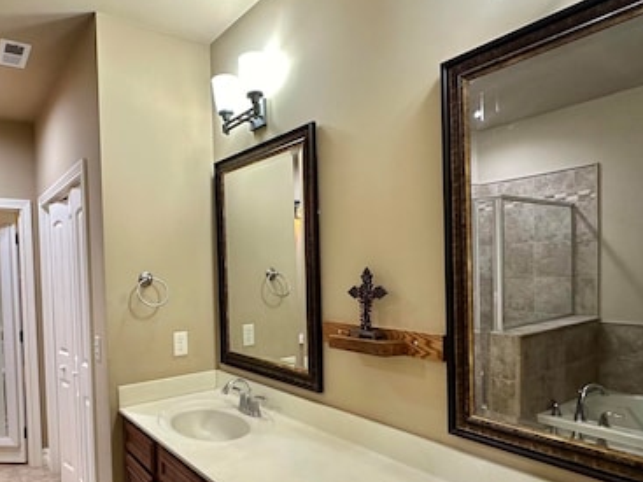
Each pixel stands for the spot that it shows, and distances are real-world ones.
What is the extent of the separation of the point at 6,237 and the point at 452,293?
11.5ft

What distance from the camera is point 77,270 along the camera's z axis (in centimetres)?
243

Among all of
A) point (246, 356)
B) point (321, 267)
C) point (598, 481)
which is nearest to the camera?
point (598, 481)

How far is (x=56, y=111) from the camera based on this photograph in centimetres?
271

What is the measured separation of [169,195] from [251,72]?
27.7 inches

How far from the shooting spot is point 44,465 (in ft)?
10.4

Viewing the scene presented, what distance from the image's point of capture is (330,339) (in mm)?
1688

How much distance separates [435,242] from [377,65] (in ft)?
2.12

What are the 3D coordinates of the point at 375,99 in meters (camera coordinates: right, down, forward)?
(0.16, -0.47, 1.68)

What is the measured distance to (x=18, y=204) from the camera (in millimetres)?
3227

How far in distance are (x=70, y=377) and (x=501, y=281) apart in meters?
2.58

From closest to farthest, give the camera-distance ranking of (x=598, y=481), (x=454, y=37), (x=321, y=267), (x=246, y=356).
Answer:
(x=598, y=481)
(x=454, y=37)
(x=321, y=267)
(x=246, y=356)

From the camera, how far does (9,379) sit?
3.24 meters

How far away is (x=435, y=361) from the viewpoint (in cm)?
147

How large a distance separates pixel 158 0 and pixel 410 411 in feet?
6.58

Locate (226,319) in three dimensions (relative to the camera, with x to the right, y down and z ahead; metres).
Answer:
(-0.51, 0.42, 2.32)

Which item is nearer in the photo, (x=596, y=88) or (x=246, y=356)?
(x=596, y=88)

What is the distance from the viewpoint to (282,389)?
198 cm

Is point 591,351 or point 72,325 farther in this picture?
point 72,325

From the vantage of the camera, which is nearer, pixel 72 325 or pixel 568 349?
pixel 568 349

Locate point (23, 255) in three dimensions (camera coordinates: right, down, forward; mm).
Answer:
(-2340, 106, 3232)

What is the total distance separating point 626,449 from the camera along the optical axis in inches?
44.0

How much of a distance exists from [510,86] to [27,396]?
12.4 feet
